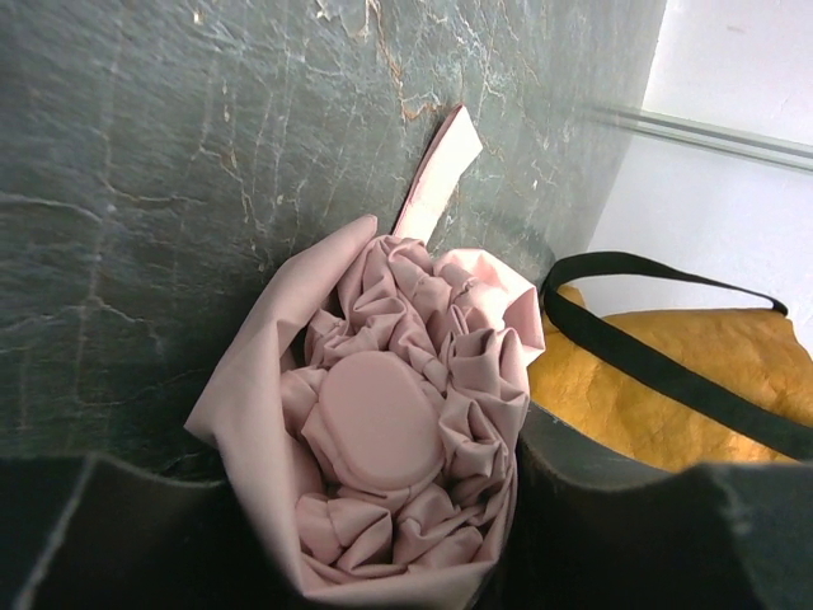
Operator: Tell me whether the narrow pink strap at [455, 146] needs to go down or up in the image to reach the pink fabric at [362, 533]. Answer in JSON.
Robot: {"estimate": "down"}
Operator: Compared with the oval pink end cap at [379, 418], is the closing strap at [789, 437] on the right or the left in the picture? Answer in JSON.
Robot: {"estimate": "right"}
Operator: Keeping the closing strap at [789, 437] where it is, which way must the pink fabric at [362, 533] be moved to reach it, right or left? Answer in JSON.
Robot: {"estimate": "right"}
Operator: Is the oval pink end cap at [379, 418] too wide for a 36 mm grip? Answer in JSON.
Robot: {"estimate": false}
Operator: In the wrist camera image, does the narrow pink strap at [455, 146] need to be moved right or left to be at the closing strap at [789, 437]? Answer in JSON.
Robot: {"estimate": "right"}
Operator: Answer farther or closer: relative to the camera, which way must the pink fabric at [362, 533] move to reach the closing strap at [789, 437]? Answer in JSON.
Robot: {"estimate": "farther"}
